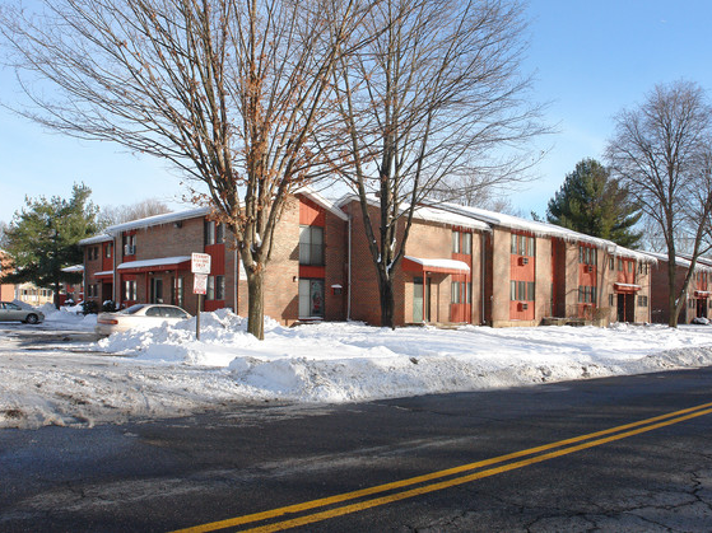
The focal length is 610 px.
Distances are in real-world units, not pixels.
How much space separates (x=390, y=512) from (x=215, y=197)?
12394mm

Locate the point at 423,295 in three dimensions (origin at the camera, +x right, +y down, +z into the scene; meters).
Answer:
(3.56, 1.54, 32.20)

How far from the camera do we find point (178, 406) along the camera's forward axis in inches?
379

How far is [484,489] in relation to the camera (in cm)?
551

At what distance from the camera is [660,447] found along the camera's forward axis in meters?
7.46

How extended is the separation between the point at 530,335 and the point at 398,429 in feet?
65.6

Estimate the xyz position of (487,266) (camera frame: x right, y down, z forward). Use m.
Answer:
(7.66, 0.00, 35.65)

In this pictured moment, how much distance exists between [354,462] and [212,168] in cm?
1113

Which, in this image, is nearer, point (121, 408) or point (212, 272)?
point (121, 408)

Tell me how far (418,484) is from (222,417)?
414cm

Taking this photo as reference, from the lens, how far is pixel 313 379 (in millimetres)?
11621

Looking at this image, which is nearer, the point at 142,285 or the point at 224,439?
the point at 224,439

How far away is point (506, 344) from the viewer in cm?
2155

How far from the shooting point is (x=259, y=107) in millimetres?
15128

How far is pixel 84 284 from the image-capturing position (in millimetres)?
46470

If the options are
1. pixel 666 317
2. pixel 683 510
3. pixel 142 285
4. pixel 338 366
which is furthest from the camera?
pixel 666 317

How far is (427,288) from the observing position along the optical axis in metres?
32.5

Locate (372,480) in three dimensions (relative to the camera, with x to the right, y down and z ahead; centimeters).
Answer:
(15, 199, 570)

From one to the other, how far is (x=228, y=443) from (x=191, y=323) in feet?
41.9

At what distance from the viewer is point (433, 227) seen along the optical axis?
1292 inches

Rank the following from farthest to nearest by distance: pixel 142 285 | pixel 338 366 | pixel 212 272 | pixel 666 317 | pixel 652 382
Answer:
pixel 666 317 → pixel 142 285 → pixel 212 272 → pixel 652 382 → pixel 338 366

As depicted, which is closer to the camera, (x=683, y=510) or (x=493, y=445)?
(x=683, y=510)

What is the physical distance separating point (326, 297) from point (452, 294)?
280 inches
